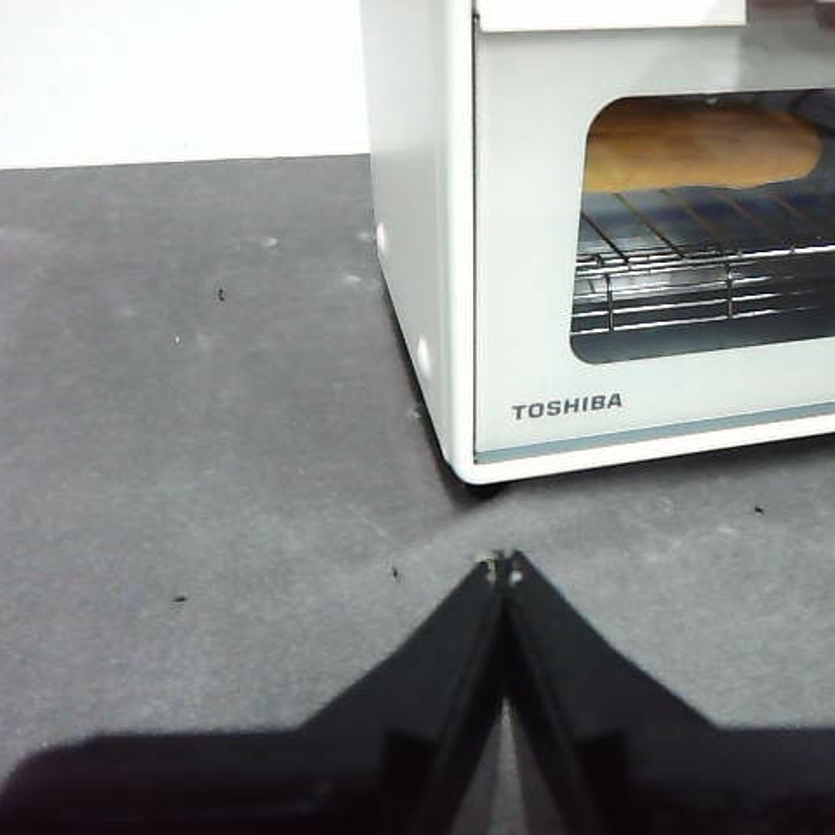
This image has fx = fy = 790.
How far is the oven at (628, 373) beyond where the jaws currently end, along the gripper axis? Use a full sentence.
Ignoring sideways offset, the oven at (628, 373) is ahead of the fingertips along the gripper's pointing direction by 16.0 centimetres.
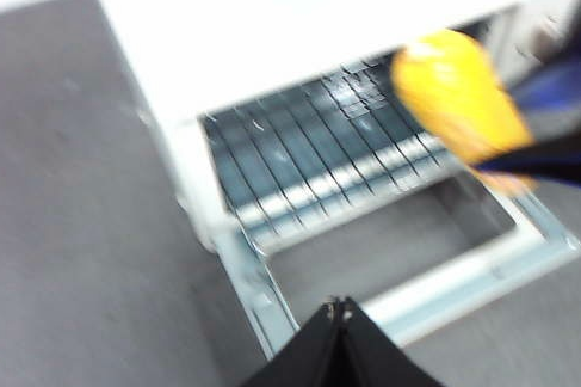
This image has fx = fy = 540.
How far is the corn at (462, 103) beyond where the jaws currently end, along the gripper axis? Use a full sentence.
Ignoring sideways offset, the corn at (462, 103) is ahead of the fingertips along the gripper's pointing direction by 25.6 centimetres.
